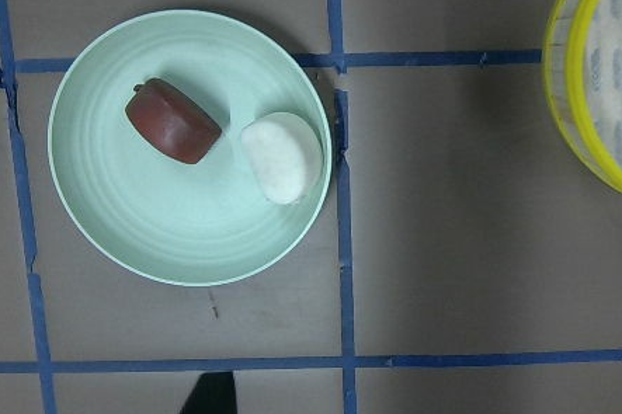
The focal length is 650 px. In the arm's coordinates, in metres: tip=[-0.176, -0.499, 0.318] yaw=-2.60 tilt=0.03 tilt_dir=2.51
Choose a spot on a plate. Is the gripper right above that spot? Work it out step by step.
Plate: at (177, 222)
Going straight down, the gripper lands at: (393, 166)
Gap right in the picture ≈ -0.163 m
Gap up in the picture ≈ -0.037 m
Picture right, in the arm's axes = (cos(yaw), sin(yaw)) = (cos(-2.60), sin(-2.60)) = (-0.857, -0.516)
Picture up, in the arm's axes = (-sin(yaw), cos(yaw)) = (0.516, -0.857)
Move = gap right × picture right + gap up × picture up = -0.163 × (-0.857, -0.516) + (-0.037) × (0.516, -0.857) = (0.121, 0.116) m
Target = tip + move = (-0.176, -0.499) + (0.121, 0.116) = (-0.055, -0.383) m
Distance to move = √(0.121² + 0.116²) = 0.168 m
Lined up (within 0.02 m)? 0.168 ≥ 0.02, so no
